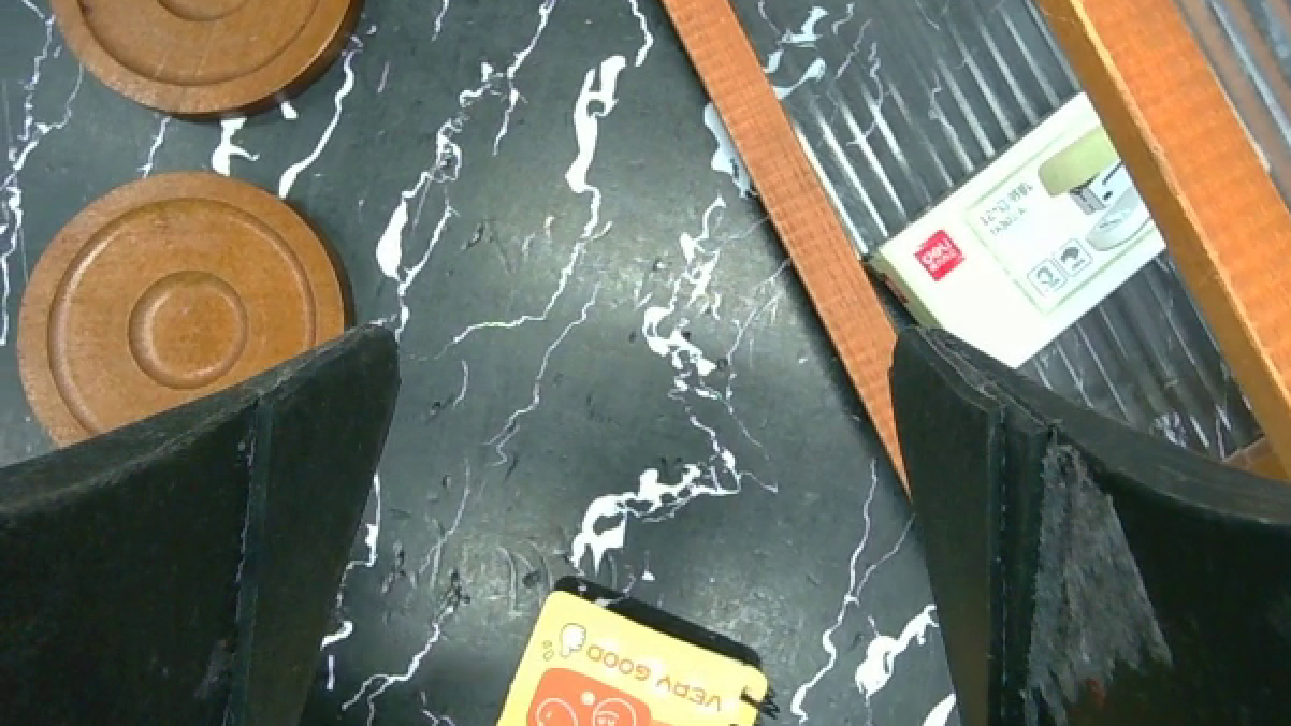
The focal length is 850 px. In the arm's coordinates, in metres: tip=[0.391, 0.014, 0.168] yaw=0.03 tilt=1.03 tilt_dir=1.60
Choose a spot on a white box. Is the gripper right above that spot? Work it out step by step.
White box: at (1047, 228)
Spot straight below the gripper: (656, 356)
Error right in the picture ≈ 0.122 m
Error up in the picture ≈ 0.037 m
Picture right, in the arm's axes = (cos(yaw), sin(yaw)) = (cos(0.03), sin(0.03)) = (1.000, 0.030)
Picture up, in the arm's axes = (-sin(yaw), cos(yaw)) = (-0.030, 1.000)
Move = error right × picture right + error up × picture up = 0.122 × (1.000, 0.030) + 0.037 × (-0.030, 1.000) = (0.121, 0.041) m
Target = tip + move = (0.391, 0.014) + (0.121, 0.041) = (0.512, 0.055) m
Distance to move = √(0.121² + 0.041²) = 0.128 m
Lined up (within 0.02 m)? 0.128 ≥ 0.02, so no
